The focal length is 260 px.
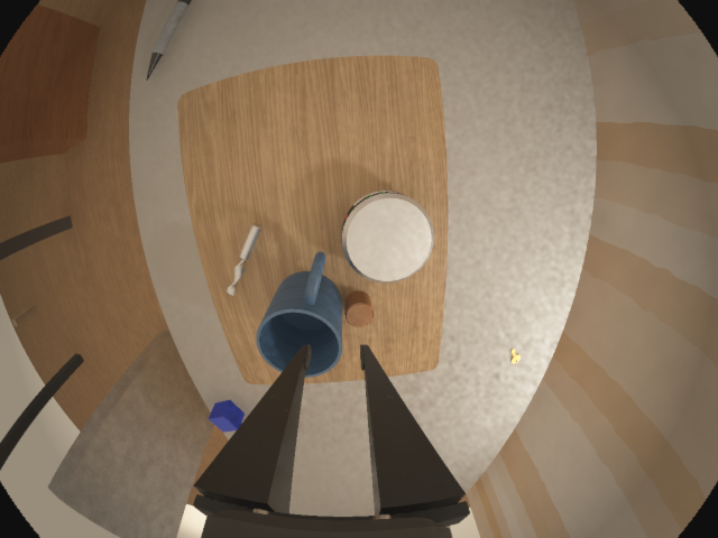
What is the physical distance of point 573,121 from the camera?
0.216m

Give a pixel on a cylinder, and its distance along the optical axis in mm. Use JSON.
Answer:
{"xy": [358, 308], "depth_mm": 256}

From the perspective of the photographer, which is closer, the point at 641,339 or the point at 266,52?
the point at 266,52

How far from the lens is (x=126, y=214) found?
853 mm

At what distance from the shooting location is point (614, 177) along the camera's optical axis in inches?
10.94

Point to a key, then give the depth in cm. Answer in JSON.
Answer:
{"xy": [514, 356], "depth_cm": 33.8}

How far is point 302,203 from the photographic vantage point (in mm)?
244

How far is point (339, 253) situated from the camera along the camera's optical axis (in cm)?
26.5

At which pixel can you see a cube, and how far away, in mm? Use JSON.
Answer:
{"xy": [227, 416], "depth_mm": 313}

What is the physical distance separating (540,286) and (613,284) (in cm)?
20.8

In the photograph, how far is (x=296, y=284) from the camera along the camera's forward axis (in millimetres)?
241

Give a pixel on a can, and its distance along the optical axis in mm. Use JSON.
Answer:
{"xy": [387, 237], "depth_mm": 226}

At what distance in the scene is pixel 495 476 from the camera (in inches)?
24.31

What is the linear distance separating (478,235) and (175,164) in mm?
345

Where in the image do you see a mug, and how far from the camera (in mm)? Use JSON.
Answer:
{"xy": [303, 326], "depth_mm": 291}

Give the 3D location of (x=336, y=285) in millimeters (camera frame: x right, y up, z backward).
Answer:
(-25, -18, -278)

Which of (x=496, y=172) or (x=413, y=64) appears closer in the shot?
(x=413, y=64)

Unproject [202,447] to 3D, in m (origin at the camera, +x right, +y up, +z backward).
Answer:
(-0.932, -1.066, -1.087)

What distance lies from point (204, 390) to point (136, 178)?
0.326 m

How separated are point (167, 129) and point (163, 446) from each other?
1357mm

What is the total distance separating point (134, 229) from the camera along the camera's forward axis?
0.883 meters
